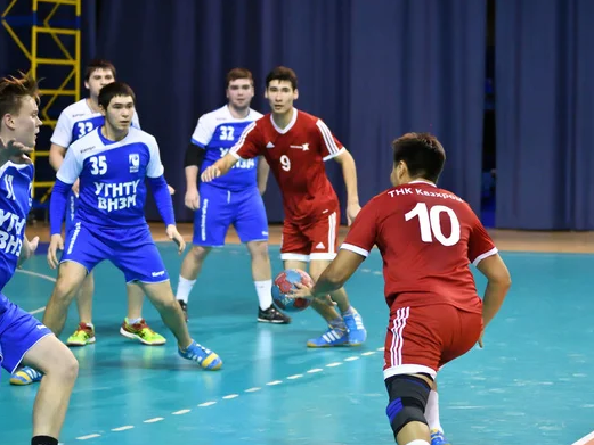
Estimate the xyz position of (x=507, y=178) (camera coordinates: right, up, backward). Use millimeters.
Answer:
(2758, 581, -30880)

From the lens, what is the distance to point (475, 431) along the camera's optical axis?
1136 centimetres

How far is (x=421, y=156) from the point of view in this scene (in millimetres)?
9696

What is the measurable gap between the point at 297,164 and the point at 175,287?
527 centimetres

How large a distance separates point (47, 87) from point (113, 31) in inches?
52.4

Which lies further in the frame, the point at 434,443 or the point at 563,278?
the point at 563,278

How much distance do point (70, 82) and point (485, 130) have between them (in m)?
5.97

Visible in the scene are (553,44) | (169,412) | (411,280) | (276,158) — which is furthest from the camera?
(553,44)

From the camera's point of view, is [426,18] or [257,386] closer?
[257,386]

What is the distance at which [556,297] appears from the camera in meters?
19.8

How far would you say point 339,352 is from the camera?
15.5m

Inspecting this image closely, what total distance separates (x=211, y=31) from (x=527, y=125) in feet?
15.8

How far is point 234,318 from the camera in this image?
18312 mm

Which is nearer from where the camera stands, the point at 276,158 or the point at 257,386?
the point at 257,386

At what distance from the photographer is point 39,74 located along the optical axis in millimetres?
33776

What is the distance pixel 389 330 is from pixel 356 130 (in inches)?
880

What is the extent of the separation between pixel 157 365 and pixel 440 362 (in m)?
5.41

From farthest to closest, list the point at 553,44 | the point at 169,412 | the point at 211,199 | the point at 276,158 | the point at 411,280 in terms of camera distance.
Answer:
the point at 553,44 → the point at 211,199 → the point at 276,158 → the point at 169,412 → the point at 411,280

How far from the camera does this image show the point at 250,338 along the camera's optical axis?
16.6m

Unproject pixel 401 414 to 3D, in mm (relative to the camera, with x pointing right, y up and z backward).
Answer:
(387, -711, -8711)

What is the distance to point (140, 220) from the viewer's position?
14623 millimetres

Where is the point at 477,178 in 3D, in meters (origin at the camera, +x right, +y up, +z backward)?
(2.34, 0.58, -30.64)

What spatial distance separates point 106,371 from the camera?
14334mm
